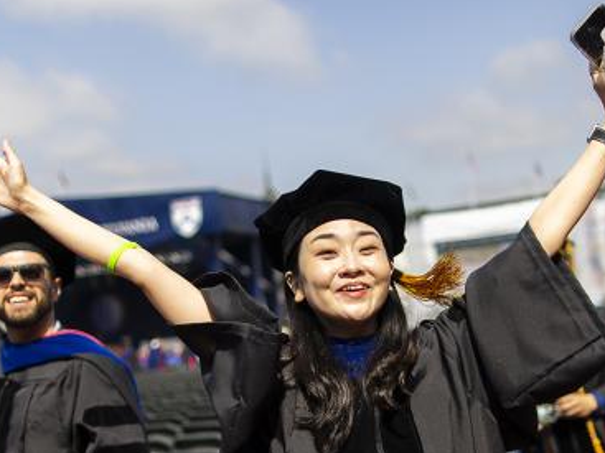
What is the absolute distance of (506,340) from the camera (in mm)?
1625

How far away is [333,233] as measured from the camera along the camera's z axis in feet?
5.64

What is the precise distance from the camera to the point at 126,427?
2.78 meters

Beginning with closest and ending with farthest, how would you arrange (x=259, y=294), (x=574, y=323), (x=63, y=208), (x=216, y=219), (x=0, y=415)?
(x=574, y=323) → (x=63, y=208) → (x=0, y=415) → (x=216, y=219) → (x=259, y=294)

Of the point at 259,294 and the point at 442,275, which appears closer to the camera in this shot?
the point at 442,275

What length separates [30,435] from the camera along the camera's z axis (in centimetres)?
276

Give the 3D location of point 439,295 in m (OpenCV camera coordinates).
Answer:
(0.31, 0.16, 1.96)

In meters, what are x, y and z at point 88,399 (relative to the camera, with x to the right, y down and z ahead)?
(-0.69, 0.56, 2.81)

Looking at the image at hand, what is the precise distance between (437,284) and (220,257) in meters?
21.4

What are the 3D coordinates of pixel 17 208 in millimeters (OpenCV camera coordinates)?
(-630, -36, 1960)

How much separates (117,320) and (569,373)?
32.3 m

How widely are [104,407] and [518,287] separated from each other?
1.63m

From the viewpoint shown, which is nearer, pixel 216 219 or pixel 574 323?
pixel 574 323

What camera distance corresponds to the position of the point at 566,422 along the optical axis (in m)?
4.26

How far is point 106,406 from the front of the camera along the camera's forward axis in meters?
2.80

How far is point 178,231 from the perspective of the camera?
2131cm

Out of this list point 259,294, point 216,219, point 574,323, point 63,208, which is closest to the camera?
point 574,323

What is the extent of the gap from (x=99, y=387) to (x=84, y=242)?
1.12m

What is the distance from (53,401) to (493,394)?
5.47 ft

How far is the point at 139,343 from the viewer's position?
33091 millimetres

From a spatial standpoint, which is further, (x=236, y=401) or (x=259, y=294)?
(x=259, y=294)

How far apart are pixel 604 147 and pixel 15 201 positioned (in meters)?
1.26

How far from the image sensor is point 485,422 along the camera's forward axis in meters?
1.69
